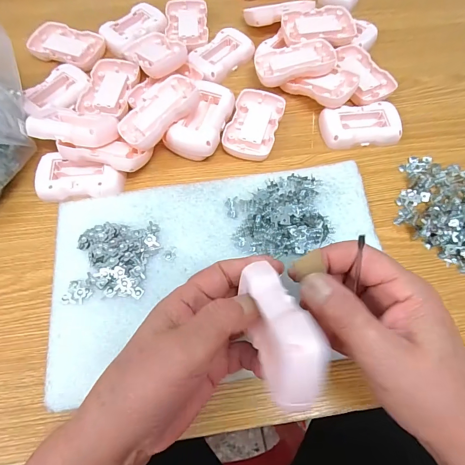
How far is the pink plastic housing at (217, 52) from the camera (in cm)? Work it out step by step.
Edges: (199, 73), (246, 35)
Physical span ≈ 7.6 cm
Span in pixels = √((246 - 199)² + (73 - 35)²) = 60 px
Focal length ≈ 320 px
Distance = focal length · physical span / span in pixels = 320 · 7.6 / 60 = 40.5 cm
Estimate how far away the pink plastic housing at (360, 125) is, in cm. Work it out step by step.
Edges: (319, 131), (401, 122)
Physical span ≈ 9.3 cm
Span in pixels = √((401 - 319)² + (131 - 122)²) = 82 px
Distance = focal length · physical span / span in pixels = 320 · 9.3 / 82 = 36.3 cm
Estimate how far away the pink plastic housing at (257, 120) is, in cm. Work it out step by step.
Edges: (264, 90), (241, 159)
Physical span ≈ 8.1 cm
Span in pixels = √((264 - 241)² + (159 - 90)²) = 73 px
Distance = focal length · physical span / span in pixels = 320 · 8.1 / 73 = 35.5 cm
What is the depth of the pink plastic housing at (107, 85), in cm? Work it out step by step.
Edges: (120, 59), (99, 114)
Physical span ≈ 6.9 cm
Span in pixels = √((120 - 99)² + (114 - 59)²) = 59 px
Distance = focal length · physical span / span in pixels = 320 · 6.9 / 59 = 37.4 cm
